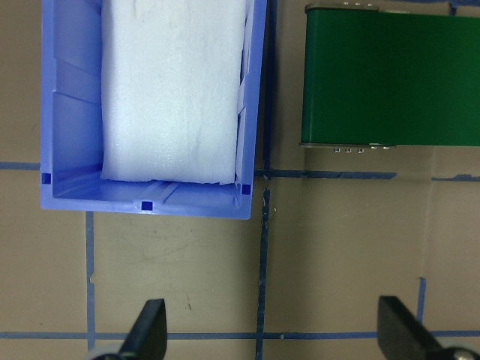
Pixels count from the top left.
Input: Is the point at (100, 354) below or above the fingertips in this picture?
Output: below
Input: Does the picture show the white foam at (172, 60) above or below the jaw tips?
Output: above
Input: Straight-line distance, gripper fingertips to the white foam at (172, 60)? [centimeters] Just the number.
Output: 34.8
